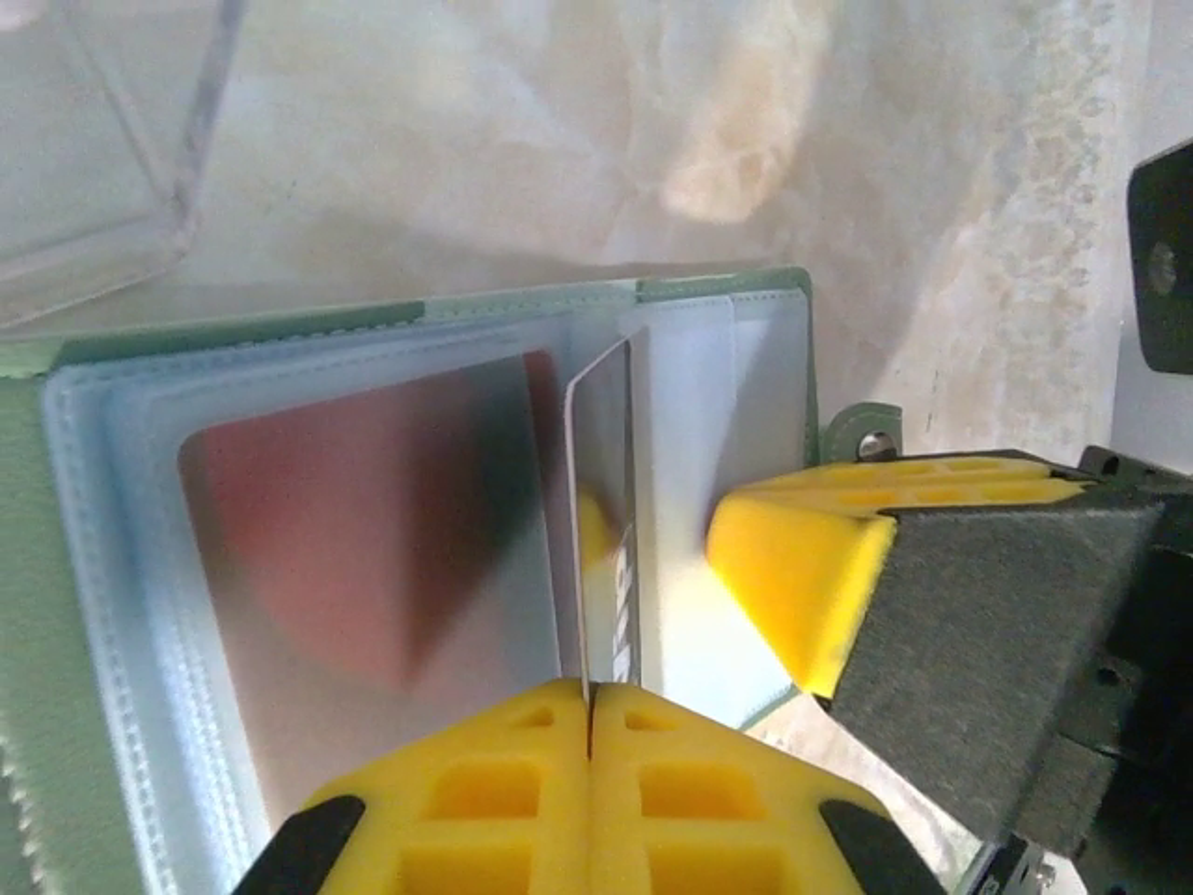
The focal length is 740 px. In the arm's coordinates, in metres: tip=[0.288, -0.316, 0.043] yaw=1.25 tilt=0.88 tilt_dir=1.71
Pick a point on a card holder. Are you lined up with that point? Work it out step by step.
Card holder: at (744, 411)
Where the gripper would land, going straight down: (460, 665)
Gap right in the image ≈ 0.072 m
Gap up in the image ≈ 0.037 m
Image right, in the arm's axes = (cos(yaw), sin(yaw)) = (cos(1.25), sin(1.25)) = (0.315, 0.949)
Image up, in the arm's axes = (-sin(yaw), cos(yaw)) = (-0.949, 0.315)
Move = gap right × image right + gap up × image up = 0.072 × (0.315, 0.949) + 0.037 × (-0.949, 0.315) = (-0.012, 0.080) m
Goal = tip + move = (0.288, -0.316) + (-0.012, 0.080) = (0.276, -0.236) m
Distance to move = √((-0.012)² + 0.080²) = 0.081 m
Lined up (within 0.02 m)? 0.081 ≥ 0.02, so no
